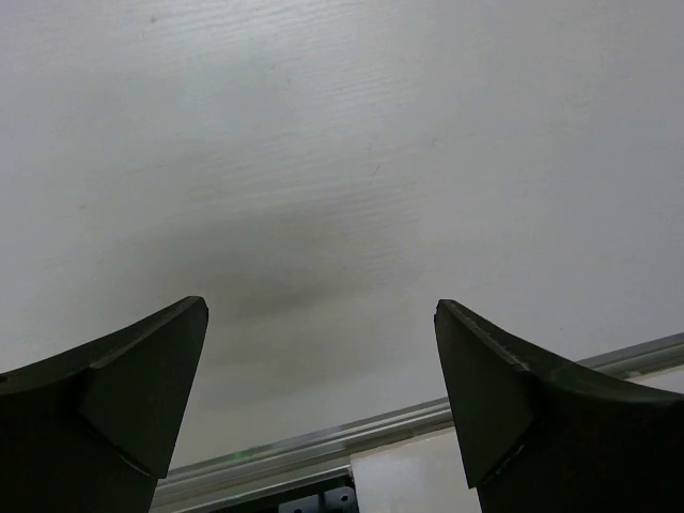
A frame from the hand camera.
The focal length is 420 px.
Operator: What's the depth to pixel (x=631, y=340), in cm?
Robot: 35.3
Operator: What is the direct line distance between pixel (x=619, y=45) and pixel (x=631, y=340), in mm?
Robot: 235
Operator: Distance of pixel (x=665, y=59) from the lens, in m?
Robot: 0.268
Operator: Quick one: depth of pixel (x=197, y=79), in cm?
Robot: 22.5
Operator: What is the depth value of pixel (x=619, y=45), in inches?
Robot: 10.2
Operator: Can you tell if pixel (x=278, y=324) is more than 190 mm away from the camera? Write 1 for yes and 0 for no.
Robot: 1
